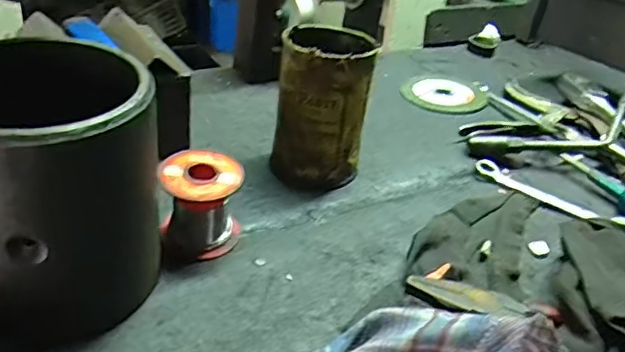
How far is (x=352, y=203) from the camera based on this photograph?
0.452 metres

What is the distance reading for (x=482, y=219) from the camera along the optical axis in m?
0.447

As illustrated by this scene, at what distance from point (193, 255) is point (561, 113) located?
45.1 cm

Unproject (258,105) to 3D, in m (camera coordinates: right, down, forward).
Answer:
(-0.056, -0.074, 0.588)

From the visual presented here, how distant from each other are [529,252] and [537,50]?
569 millimetres

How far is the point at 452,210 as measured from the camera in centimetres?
43.5

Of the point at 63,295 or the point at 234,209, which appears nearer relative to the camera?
the point at 63,295

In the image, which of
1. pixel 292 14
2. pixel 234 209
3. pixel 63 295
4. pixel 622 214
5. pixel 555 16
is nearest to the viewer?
pixel 63 295

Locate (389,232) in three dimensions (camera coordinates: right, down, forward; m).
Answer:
(0.058, 0.042, 0.424)

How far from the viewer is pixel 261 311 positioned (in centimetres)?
34.5

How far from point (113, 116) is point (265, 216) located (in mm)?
184

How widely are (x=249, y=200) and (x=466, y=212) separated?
170 mm

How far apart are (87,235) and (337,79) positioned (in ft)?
0.686

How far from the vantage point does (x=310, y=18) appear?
23.81 inches

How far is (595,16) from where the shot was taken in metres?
0.660

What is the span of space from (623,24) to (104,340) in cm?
61.9

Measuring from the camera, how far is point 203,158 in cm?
37.7

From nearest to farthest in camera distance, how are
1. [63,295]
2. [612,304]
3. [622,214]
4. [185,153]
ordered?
1. [63,295]
2. [612,304]
3. [185,153]
4. [622,214]

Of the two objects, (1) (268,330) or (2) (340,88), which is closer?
(1) (268,330)

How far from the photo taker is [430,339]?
11.11 inches

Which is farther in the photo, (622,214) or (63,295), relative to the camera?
(622,214)

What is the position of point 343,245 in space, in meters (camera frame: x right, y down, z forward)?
(0.022, 0.050, 0.404)

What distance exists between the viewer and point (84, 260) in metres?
0.288
